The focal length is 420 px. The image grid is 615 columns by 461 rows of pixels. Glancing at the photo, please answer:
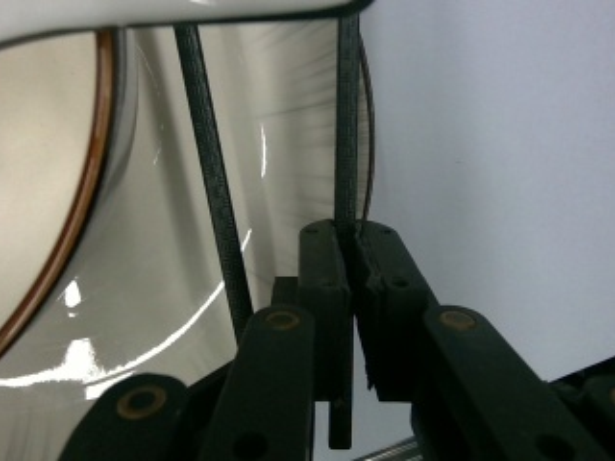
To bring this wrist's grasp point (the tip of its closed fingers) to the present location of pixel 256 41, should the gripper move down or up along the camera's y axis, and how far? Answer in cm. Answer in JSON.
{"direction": "up", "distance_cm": 5.5}

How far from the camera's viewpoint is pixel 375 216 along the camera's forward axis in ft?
0.475

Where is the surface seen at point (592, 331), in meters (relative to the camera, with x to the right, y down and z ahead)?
(0.122, 0.043, 0.177)

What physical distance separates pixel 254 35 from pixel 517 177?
10.8cm

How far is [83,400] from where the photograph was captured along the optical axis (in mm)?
121

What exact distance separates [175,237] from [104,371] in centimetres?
4.5

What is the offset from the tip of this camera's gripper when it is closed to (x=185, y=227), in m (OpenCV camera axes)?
(-0.045, -0.007, 0.010)

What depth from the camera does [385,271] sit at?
0.268ft

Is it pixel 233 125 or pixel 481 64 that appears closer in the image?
pixel 233 125

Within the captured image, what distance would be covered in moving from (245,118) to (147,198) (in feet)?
0.119

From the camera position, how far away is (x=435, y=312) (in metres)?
0.074

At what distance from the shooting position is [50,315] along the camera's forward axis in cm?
12.0

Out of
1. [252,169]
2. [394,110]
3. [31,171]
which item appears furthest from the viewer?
[394,110]

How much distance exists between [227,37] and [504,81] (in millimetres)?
99

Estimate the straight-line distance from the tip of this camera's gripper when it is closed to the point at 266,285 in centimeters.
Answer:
2.5

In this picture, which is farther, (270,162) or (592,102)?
(592,102)

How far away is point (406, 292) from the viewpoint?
75 mm

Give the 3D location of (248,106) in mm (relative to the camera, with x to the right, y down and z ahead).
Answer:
(-16, -33, 112)

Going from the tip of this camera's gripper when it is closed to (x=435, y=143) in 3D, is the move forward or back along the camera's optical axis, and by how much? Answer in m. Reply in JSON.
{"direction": "forward", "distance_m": 0.033}

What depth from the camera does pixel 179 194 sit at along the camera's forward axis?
120 millimetres

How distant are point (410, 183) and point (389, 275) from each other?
0.240ft

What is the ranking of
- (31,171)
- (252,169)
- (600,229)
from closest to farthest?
1. (31,171)
2. (252,169)
3. (600,229)

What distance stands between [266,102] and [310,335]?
0.224 feet

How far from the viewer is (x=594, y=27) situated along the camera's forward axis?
151mm

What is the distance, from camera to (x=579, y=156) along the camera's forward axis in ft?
0.523

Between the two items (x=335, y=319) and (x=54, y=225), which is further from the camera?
(x=54, y=225)

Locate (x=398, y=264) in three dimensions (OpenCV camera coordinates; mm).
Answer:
(18, 7, 85)
